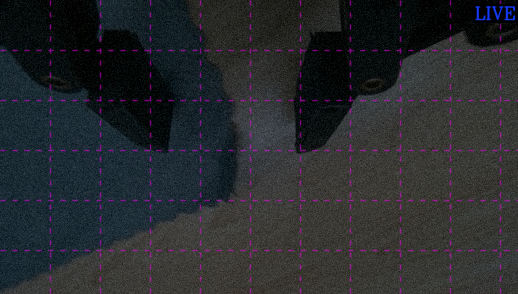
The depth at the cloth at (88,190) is 13 centimeters.
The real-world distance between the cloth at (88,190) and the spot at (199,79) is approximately 8 centimeters.
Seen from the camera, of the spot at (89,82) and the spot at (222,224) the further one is the spot at (222,224).
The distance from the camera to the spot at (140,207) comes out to 13 centimeters.
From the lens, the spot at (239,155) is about 12 centimeters away.
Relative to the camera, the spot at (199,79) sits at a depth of 11 centimeters.
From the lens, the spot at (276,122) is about 11 centimeters away.
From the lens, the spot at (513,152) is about 12 centimeters away.
